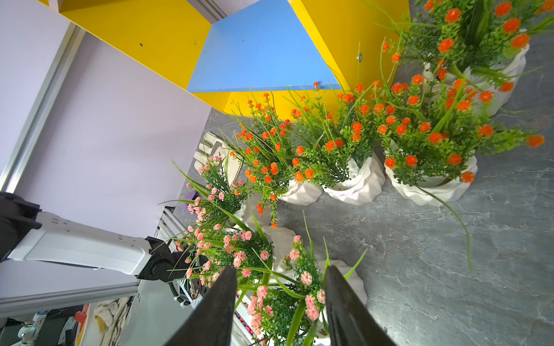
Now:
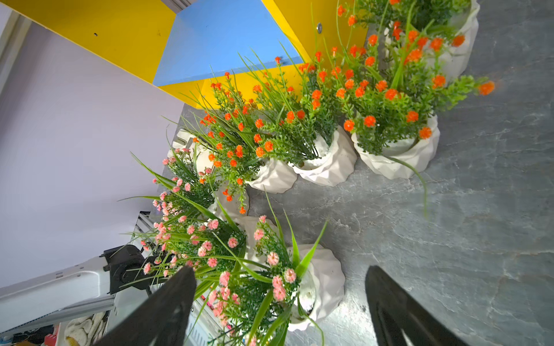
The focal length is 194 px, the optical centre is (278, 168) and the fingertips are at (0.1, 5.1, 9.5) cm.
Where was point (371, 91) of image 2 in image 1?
[413, 129]
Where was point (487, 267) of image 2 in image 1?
[519, 307]
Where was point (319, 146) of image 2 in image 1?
[350, 168]
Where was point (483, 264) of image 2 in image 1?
[515, 304]
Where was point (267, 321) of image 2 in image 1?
[296, 335]
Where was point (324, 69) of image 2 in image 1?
[364, 100]
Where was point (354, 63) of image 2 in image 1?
[395, 99]
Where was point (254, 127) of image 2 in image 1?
[291, 149]
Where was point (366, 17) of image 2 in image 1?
[410, 54]
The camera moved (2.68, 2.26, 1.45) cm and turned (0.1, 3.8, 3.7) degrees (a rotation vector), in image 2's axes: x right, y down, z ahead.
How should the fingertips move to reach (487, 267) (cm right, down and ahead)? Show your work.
Same point in image 1: (519, 307)
Lens distortion: small, but non-square pixels can throw off triangulation
Depth ~ 20.4 cm
Right of the camera ~ 22.0 cm
Down from the camera ~ 9.8 cm
From the fingertips = (right, down, depth) - fingertips = (22.0, 9.8, 20.4) - (0.1, 5.1, 9.5) = (21.9, 4.7, 10.9) cm
If I closed now, would that point be between the fingertips? no
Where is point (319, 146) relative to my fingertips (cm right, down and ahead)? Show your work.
Same point in image 1: (350, 168)
Lens distortion: small
Without the rotation = (350, 168) rotated by (-0.1, -3.8, -3.7) degrees = (336, 164)
Disparity in y = 164 - 146 = 18 px
Pixels from centre = 164 - 168 = -4 px
Depth = (focal length * move down - pixels from centre * move ahead) / disparity = (194 * 2.26 - (-4) * 1.45) / 18 = (438.44 - (-5.8)) / 18 = 444.24 / 18 = 24.7 cm
Right of the camera ~ 5.3 cm
Down from the camera ~ -2.6 cm
From the fingertips = (right, down, depth) - fingertips = (5.3, -2.6, 24.7) - (0.1, 5.1, 9.5) = (5.2, -7.7, 15.2) cm
If I closed now, would that point be between the fingertips? no
